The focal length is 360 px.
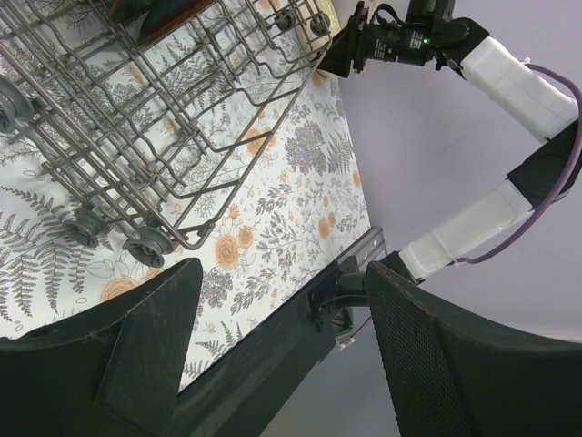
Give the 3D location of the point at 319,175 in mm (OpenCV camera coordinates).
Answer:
(67, -88, 673)

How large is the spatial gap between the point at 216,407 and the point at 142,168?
0.270 m

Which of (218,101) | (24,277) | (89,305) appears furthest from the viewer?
(218,101)

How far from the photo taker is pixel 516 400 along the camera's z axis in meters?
0.055

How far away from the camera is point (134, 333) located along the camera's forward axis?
85 mm

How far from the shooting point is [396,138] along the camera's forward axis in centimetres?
81.6

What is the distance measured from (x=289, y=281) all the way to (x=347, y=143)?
1.297 ft

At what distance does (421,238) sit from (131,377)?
54.4 centimetres

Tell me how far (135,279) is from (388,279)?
0.284 m

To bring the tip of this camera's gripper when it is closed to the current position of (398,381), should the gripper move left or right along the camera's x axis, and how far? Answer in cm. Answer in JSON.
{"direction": "right", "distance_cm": 3.5}

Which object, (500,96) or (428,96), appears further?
(428,96)

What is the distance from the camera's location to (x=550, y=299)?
73.2 cm

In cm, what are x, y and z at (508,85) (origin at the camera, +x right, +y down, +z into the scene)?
(32.0, -19.4, 50.1)

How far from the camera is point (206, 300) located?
15.95 inches

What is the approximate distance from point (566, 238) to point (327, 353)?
522 mm

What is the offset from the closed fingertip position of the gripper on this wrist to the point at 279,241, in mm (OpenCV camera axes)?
(-5, 12, 389)

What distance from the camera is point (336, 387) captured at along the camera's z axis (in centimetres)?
62.1

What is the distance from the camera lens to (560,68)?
64.1cm

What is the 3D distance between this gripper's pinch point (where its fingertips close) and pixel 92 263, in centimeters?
22.6

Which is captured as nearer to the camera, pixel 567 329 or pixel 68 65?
pixel 68 65

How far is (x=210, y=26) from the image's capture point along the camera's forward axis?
0.463 metres

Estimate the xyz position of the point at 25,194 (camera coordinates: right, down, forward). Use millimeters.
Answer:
(-197, -21, 269)

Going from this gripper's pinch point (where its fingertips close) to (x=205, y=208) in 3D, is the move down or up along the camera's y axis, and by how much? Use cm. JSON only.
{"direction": "up", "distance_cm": 3.4}

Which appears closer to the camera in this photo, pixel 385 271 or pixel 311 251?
pixel 385 271

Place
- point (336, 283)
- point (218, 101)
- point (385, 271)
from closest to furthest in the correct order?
point (385, 271), point (218, 101), point (336, 283)

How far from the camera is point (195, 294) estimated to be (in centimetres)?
14.2

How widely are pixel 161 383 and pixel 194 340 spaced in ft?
0.976
